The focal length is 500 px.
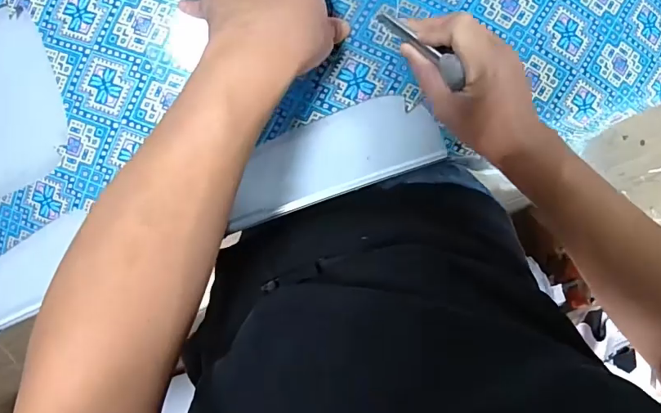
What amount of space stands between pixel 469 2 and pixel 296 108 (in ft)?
0.59

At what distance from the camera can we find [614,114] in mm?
453

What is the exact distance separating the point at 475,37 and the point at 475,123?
7.0 centimetres

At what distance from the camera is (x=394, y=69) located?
1.388ft

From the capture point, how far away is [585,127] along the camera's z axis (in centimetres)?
46.0

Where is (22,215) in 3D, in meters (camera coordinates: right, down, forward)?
(-0.302, -0.001, 0.427)

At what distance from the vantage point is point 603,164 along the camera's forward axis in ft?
4.52

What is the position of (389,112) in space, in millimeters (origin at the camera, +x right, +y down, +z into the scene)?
(51, -82, 433)

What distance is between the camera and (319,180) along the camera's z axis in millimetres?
444

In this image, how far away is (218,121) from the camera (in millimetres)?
265

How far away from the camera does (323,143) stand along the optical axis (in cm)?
43.6

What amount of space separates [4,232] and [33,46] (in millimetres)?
184

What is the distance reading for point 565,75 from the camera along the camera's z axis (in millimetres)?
429

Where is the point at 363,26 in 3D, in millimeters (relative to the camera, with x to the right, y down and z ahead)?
(25, -153, 408)

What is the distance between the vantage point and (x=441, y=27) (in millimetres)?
340
